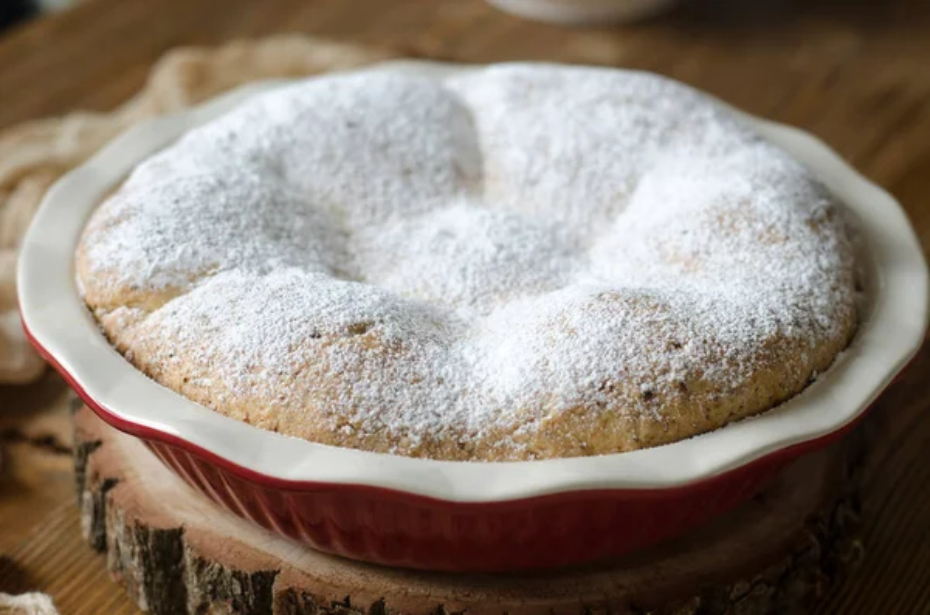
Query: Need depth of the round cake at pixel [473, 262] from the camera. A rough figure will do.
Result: 21 inches
